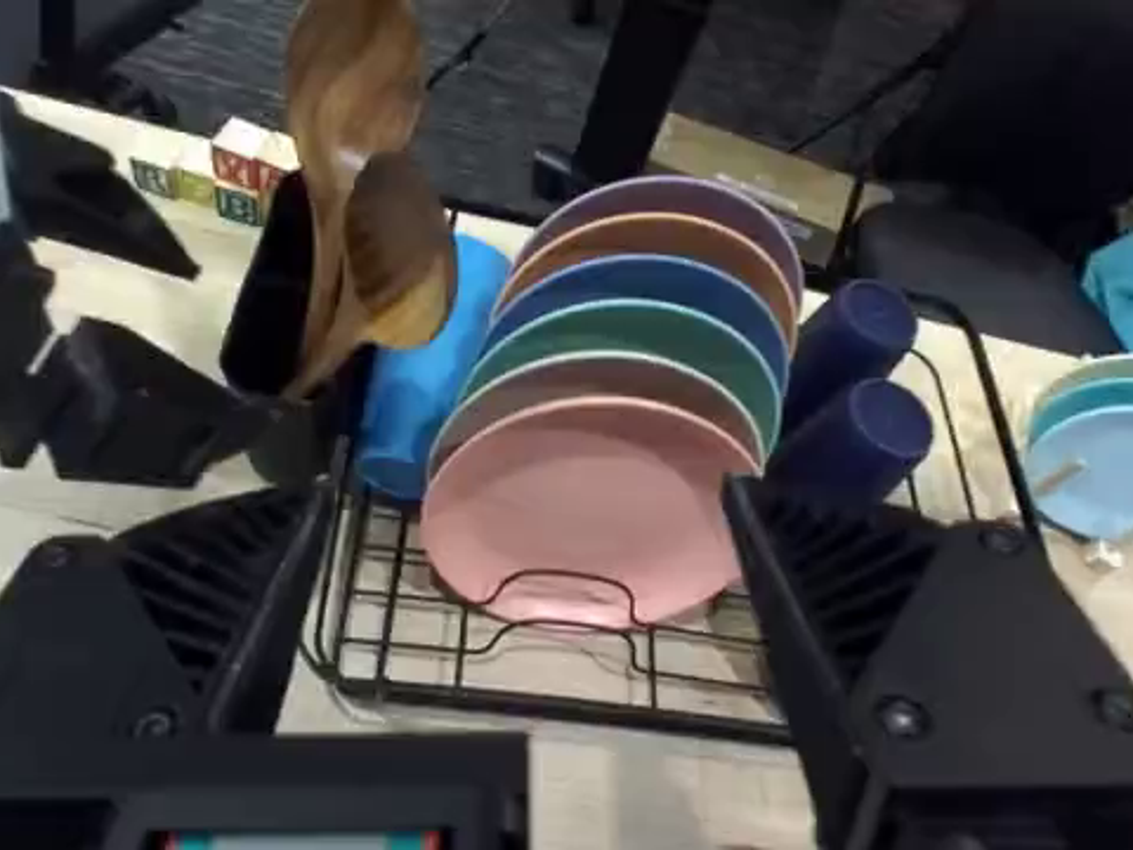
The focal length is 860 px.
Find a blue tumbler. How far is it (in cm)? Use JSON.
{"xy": [860, 331], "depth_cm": 51.1}
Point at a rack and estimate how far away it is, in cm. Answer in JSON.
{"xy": [407, 648], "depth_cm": 47.8}
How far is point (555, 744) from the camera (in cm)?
46.7
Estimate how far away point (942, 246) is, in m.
1.45
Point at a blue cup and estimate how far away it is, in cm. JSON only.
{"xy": [860, 447], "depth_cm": 47.1}
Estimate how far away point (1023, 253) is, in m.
1.49
